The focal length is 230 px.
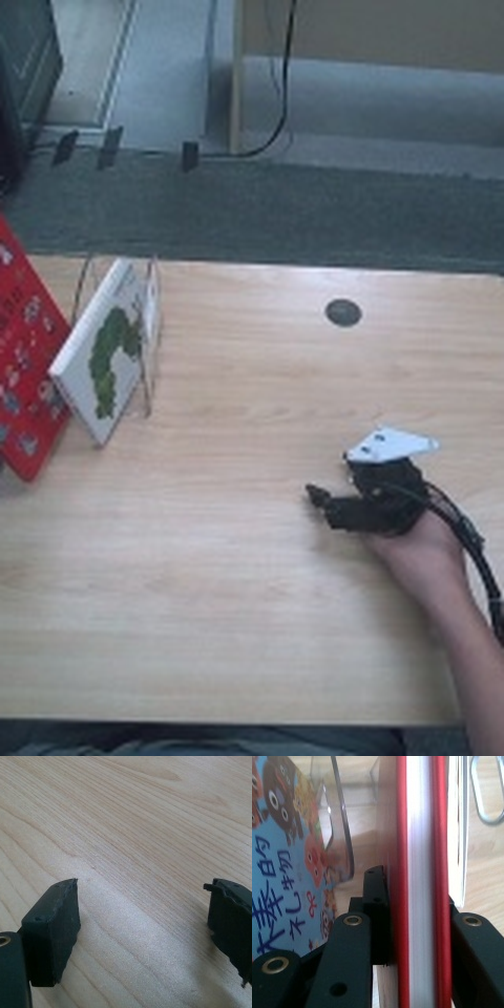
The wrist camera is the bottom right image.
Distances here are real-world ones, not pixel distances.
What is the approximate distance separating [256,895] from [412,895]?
0.302 ft

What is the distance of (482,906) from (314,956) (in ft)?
1.131

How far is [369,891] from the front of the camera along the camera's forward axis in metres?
0.088

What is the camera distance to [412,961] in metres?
0.063

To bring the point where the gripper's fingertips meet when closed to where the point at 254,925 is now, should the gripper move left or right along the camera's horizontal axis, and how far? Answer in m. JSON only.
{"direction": "left", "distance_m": 0.070}

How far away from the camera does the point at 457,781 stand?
19.6 cm

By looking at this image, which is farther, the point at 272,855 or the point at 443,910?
the point at 272,855

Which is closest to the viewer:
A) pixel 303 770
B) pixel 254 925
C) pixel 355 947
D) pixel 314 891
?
pixel 355 947

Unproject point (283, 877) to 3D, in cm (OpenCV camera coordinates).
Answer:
(-6.4, -0.3, 15.2)

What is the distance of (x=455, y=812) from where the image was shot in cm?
19.2

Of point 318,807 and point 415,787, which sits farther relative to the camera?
point 318,807

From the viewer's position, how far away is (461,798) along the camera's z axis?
19.5 centimetres

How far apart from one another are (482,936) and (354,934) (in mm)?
37

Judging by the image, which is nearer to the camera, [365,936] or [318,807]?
[365,936]

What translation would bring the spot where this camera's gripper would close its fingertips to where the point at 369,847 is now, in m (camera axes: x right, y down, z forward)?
(-0.020, -0.049, 0.192)

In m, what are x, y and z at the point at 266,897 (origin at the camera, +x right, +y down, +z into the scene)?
(-0.063, 0.009, 0.128)

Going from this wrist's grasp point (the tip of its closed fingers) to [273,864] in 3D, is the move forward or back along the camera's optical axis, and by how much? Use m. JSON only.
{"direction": "forward", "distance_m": 0.031}

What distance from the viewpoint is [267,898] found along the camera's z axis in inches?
5.04

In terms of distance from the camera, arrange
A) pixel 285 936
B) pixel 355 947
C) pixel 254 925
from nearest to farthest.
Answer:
pixel 355 947, pixel 254 925, pixel 285 936

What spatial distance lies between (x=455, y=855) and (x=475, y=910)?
20.0 centimetres

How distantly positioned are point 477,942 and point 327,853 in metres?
0.243

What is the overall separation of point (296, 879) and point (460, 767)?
167 mm

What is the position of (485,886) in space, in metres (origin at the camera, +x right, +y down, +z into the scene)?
(0.171, 0.008, 0.365)

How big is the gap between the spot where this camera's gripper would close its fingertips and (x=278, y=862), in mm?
85

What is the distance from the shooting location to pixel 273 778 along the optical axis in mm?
166

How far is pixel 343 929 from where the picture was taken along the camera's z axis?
0.070 meters

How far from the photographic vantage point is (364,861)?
11.85 inches
